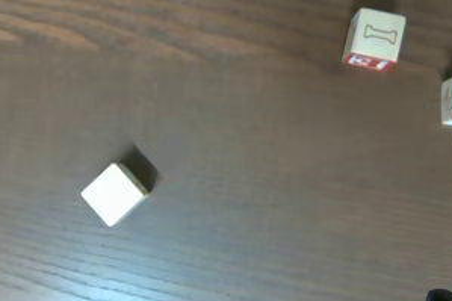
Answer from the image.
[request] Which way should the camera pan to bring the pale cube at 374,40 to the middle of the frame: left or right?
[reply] Right
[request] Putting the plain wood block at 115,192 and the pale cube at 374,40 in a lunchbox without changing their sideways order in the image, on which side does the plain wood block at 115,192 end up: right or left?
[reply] Left
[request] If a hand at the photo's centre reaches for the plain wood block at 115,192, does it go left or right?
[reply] Left
